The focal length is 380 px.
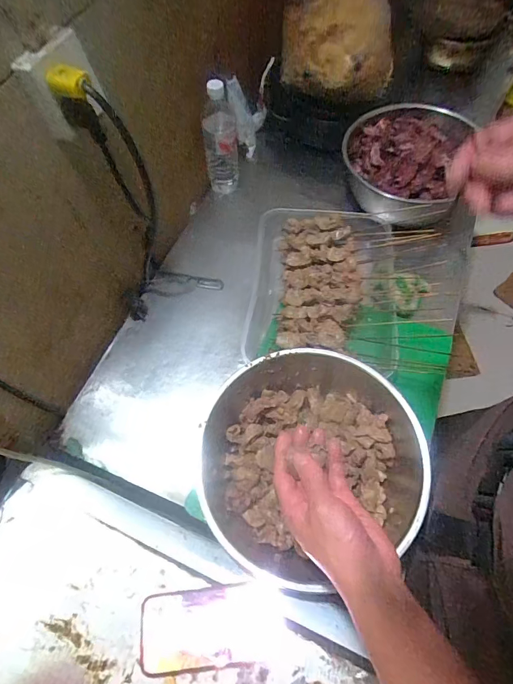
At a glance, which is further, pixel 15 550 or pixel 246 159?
pixel 246 159

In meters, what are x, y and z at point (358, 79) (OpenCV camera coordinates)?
(0.231, -0.592, 0.855)

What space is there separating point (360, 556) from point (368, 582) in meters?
0.019

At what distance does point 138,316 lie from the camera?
764 millimetres

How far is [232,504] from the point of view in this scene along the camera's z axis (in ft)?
1.778

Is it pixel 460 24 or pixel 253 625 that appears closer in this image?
pixel 253 625

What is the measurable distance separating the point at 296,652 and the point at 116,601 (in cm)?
22.9

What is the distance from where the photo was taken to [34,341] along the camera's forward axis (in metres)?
0.698

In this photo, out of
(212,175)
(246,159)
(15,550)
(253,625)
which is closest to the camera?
(253,625)

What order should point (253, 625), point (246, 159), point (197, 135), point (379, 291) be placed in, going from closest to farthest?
1. point (253, 625)
2. point (379, 291)
3. point (197, 135)
4. point (246, 159)

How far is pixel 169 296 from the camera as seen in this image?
0.782 metres

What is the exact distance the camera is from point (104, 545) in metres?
0.506

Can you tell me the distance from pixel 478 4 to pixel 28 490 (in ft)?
4.990

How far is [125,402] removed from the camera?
0.691 m

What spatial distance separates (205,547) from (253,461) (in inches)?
5.25

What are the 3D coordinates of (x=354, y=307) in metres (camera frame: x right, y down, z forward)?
(0.172, -0.061, 0.666)

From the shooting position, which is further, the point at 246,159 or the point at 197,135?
the point at 246,159

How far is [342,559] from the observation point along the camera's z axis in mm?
324

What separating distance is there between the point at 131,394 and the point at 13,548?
27.7 cm

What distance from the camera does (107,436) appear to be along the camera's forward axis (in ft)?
2.203

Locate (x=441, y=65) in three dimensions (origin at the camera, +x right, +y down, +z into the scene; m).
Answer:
(0.506, -0.755, 1.035)

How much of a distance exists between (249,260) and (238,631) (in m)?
0.632

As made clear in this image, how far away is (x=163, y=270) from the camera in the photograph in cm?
81.5
